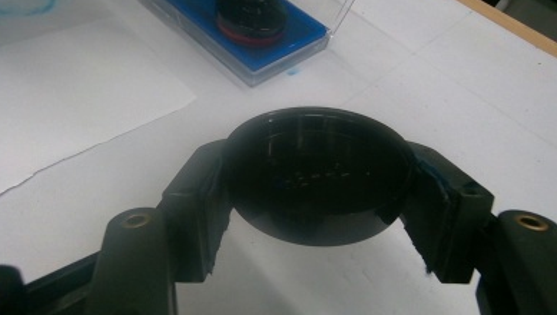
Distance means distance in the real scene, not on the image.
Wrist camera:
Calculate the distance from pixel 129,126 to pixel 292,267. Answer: approx. 122 mm
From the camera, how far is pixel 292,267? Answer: approx. 153 mm
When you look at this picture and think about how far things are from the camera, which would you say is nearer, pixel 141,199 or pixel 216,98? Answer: pixel 141,199
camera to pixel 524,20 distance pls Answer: approx. 1319 mm
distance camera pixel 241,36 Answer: approx. 216 mm
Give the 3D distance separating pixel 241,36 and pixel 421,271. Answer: approx. 184 mm
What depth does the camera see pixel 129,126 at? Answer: approx. 184 mm
